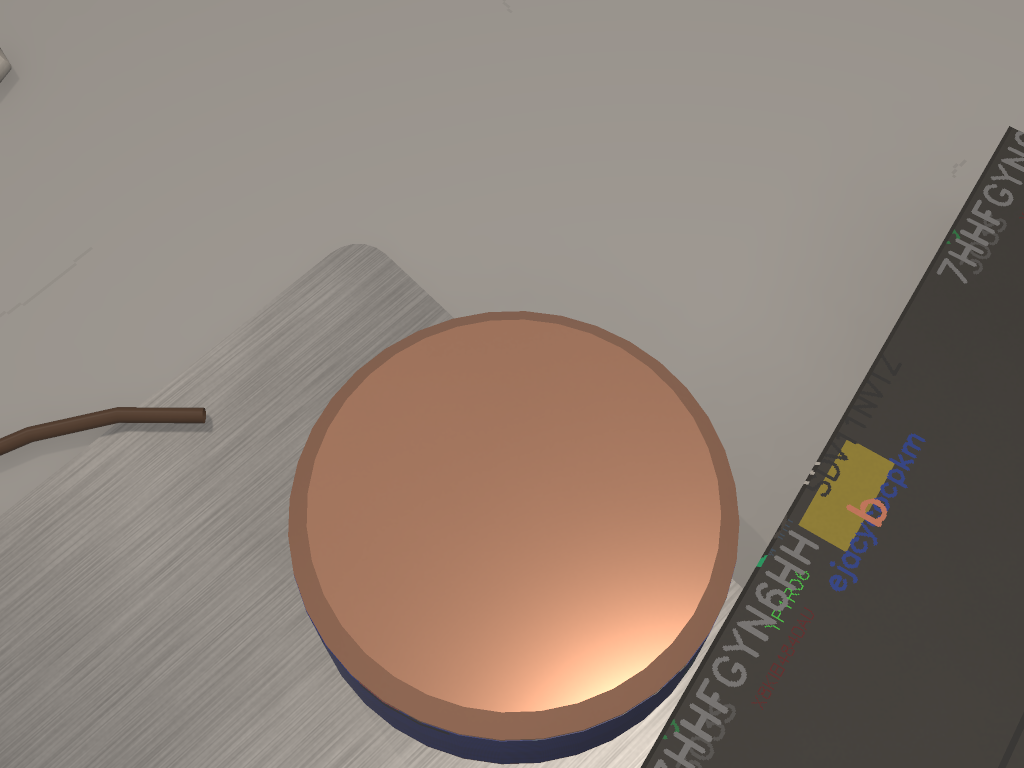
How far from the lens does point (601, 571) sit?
243 millimetres

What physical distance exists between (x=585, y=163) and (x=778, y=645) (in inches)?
5.24

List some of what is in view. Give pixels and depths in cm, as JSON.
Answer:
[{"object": "can", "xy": [513, 535], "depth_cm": 24.6}]

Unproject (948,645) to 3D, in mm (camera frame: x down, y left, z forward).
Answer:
(47, -79, 241)

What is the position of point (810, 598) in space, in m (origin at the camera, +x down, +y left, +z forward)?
(0.039, -0.055, 0.245)

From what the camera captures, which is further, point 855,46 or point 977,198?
point 855,46

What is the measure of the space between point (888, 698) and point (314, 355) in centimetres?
14.2

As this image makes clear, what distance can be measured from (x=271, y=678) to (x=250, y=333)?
7.9 cm

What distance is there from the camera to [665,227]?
12.42 inches

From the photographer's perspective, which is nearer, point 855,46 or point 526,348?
point 526,348

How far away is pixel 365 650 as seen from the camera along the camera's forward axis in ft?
0.778

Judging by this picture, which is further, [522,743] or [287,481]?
[287,481]

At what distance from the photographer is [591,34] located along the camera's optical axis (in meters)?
0.339

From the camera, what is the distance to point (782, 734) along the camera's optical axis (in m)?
0.235

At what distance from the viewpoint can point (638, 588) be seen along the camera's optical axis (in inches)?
9.52

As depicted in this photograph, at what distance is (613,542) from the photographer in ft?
0.805

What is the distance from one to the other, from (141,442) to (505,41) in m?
0.135

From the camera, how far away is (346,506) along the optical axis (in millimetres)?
248
